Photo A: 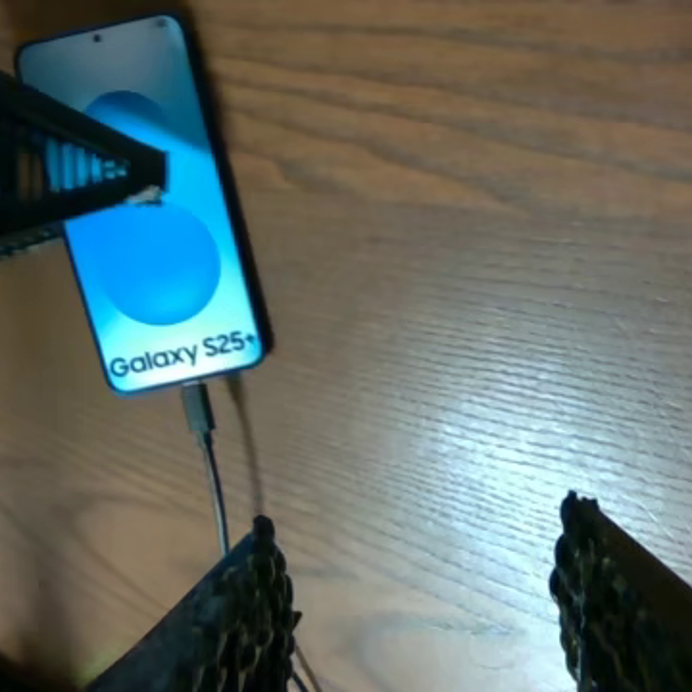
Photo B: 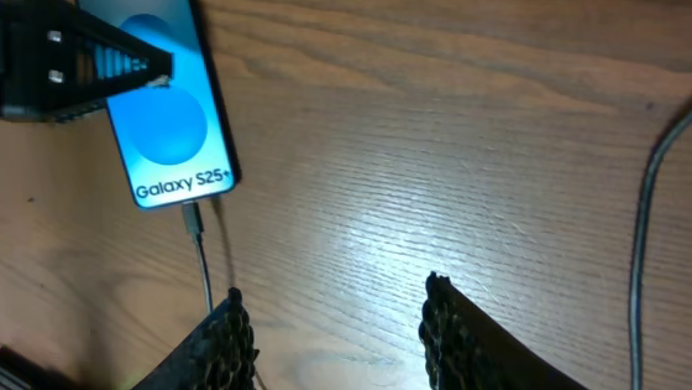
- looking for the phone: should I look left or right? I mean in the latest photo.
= left
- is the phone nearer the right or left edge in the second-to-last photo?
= left
